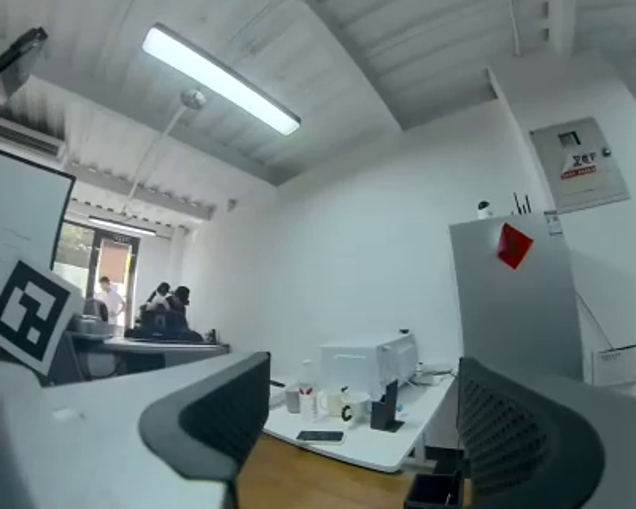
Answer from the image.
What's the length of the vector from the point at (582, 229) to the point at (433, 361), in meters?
1.200 m.
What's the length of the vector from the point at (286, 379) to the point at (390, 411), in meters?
1.771 m.
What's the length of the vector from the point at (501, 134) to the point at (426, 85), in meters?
0.727 m.
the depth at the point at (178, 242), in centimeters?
479.1 cm.
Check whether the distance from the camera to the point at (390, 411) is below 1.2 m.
Yes.
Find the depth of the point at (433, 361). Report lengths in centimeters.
139.5 cm.
